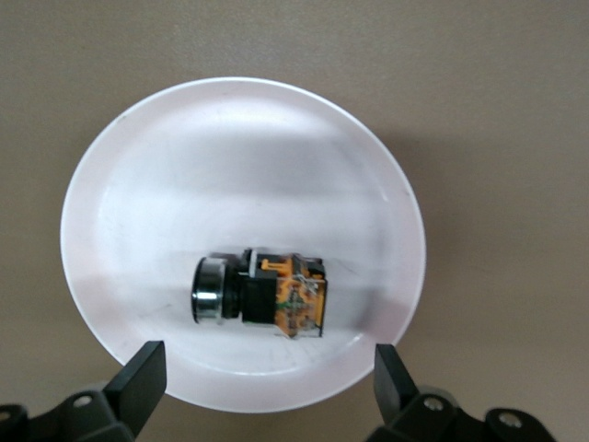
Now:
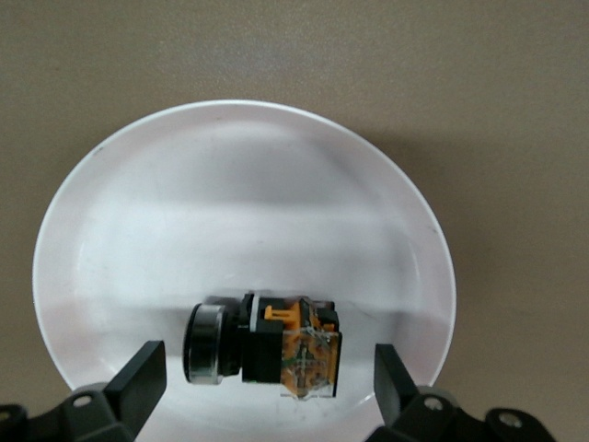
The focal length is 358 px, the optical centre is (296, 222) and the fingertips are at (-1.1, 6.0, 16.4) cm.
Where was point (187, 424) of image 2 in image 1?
[192, 368]
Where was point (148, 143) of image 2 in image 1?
[163, 114]
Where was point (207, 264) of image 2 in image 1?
[211, 224]
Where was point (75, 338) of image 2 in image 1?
[95, 287]
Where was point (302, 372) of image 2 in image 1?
[293, 314]
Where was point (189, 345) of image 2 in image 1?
[196, 290]
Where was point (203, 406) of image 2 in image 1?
[207, 350]
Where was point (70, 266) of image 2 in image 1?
[91, 224]
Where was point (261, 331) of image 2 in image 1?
[258, 277]
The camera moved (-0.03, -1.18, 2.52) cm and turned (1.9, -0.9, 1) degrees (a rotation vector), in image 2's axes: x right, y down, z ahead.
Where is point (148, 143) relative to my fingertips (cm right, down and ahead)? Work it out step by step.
In image 1: (163, 114)
Lens distortion: small
With the camera's turn undone = (163, 114) rotated by (-1.9, 0.9, -1) degrees = (169, 130)
Shift in x = 169 − 148 = 21 px
Pixels from centre = 169 − 296 = -127 px
Depth = (focal length × move right − pixels from centre × move ahead) ÷ shift = (358 × (-0.03) − (-127) × 2.52) ÷ 21 = (-10.74 − (-320.04)) ÷ 21 = 309.3 ÷ 21 = 14.7 cm
Right of the camera = (x − centre x) × depth ÷ focal length = (148 − 296) × 14.7 ÷ 358 = -6.1 cm
Down from the camera = (y − centre y) × depth ÷ focal length = (143 − 222) × 14.7 ÷ 358 = -3.2 cm
Offset = (right, down, depth) − fingertips = (-6.1, -3.2, 14.7) − (-1.1, 6.0, 16.4) = (-5.0, -9.2, -1.7) cm
Would closing now pinch that exact spot? no
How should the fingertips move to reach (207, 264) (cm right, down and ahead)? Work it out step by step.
In image 1: (211, 224)
Lens distortion: small
With the camera's turn undone = (211, 224) rotated by (-1.9, 0.9, -1) degrees = (217, 237)
Shift in y = 237 − 264 = -27 px
Pixels from centre = 237 − 222 = 15 px
Depth = (focal length × move down − pixels from centre × move ahead) ÷ shift = (358 × (-1.18) − 15 × 2.52) ÷ (-27) = (-422.44 − 37.8) ÷ (-27) = -460.24 ÷ (-27) = 17.0 cm
Right of the camera = (x − centre x) × depth ÷ focal length = (207 − 296) × 17.0 ÷ 358 = -4.2 cm
Down from the camera = (y − centre y) × depth ÷ focal length = (264 − 222) × 17.0 ÷ 358 = 2.0 cm
Offset = (right, down, depth) − fingertips = (-4.2, 2.0, 17.0) − (-1.1, 6.0, 16.4) = (-3.1, -4.0, 0.6) cm
Would closing now pinch that exact spot? no
